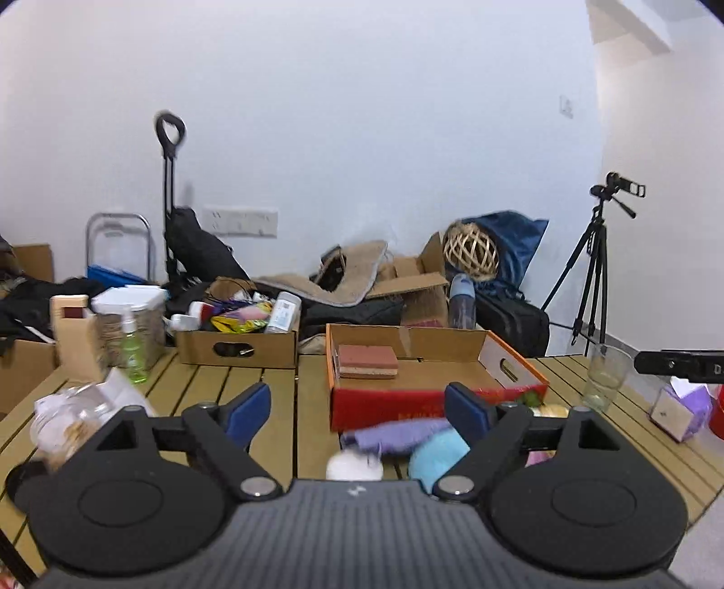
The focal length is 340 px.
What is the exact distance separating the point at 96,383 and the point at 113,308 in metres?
0.133

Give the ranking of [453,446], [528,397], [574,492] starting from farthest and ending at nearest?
[528,397], [453,446], [574,492]

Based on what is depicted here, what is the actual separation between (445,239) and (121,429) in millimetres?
1165

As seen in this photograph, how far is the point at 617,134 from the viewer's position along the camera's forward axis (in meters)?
1.223

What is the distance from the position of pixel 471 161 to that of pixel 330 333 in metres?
0.909

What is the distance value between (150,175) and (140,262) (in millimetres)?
314

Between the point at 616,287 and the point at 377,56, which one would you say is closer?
the point at 377,56

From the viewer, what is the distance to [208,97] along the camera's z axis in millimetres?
921

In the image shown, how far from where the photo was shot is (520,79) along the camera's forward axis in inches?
41.41

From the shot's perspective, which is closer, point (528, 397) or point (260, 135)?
point (528, 397)

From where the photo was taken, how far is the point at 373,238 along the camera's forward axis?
45.21 inches

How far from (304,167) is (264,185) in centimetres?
14.9

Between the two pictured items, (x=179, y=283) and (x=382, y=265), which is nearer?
(x=179, y=283)

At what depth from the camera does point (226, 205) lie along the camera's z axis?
3.440 ft

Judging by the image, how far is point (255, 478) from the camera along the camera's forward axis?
0.063 meters

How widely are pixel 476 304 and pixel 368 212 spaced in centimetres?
50.5

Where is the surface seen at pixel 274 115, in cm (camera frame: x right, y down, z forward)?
(-28.3, -63.7, 98.4)

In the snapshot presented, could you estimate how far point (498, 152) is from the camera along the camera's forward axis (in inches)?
44.59

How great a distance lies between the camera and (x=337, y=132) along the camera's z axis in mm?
1036

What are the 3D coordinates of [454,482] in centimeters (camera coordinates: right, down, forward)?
(2.0, 3.7, 6.2)

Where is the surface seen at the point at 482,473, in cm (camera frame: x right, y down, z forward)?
(2.7, 3.7, 6.4)

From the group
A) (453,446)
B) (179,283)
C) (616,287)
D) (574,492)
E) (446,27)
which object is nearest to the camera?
(574,492)

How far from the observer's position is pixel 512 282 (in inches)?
41.35
